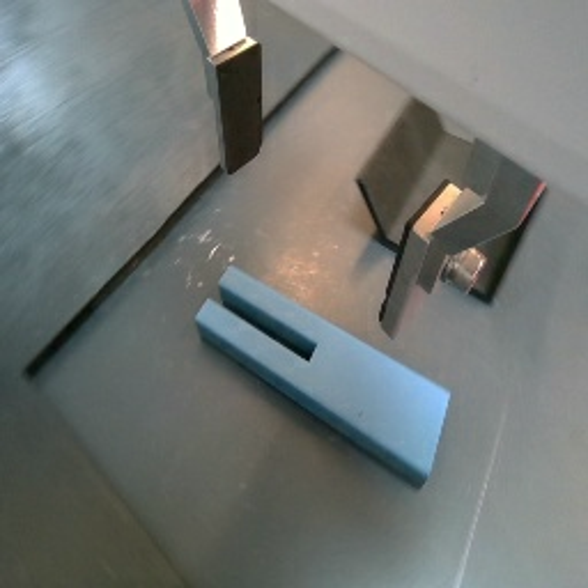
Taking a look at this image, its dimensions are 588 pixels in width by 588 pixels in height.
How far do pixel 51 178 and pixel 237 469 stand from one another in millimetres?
191

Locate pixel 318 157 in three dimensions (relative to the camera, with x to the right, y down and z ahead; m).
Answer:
(0.028, -0.094, 0.323)

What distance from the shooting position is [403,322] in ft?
0.423

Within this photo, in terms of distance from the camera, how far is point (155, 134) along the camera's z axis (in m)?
0.281

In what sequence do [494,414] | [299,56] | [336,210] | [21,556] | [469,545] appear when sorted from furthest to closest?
1. [299,56]
2. [336,210]
3. [494,414]
4. [469,545]
5. [21,556]

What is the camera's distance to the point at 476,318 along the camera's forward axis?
23.5 centimetres

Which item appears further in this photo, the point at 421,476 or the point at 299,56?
the point at 299,56

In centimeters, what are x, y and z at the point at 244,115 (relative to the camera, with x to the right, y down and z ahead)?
(-1.6, -5.2, 13.9)

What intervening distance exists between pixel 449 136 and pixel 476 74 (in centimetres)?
28.7

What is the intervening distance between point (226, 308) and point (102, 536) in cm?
12.3

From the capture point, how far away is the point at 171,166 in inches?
11.24

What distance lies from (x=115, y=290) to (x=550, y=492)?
284 mm

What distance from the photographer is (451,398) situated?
0.210 metres

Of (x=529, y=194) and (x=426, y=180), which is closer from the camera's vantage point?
(x=529, y=194)

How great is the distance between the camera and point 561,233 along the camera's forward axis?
0.267 m

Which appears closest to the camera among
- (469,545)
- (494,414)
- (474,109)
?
(474,109)

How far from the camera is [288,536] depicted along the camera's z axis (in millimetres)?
180

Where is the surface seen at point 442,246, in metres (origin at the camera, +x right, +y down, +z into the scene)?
(0.045, -0.011, 0.104)

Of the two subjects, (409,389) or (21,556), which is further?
(409,389)

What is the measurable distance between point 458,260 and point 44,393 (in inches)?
9.52

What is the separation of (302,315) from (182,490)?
10.1 cm

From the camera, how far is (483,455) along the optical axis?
19.4 cm

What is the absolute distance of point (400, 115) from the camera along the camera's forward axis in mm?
282
